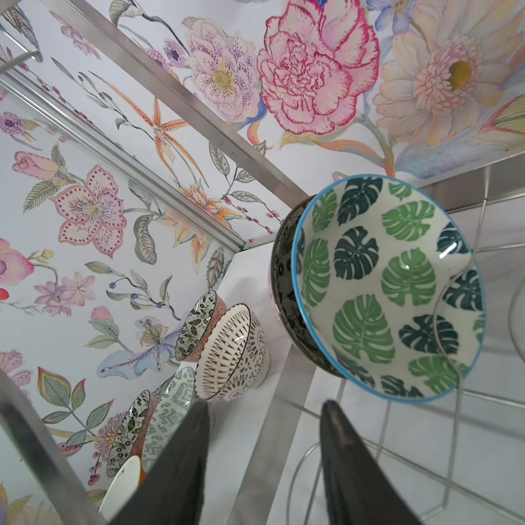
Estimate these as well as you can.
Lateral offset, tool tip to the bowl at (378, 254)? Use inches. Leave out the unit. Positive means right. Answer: 3
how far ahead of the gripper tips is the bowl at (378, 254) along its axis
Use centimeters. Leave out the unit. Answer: 13
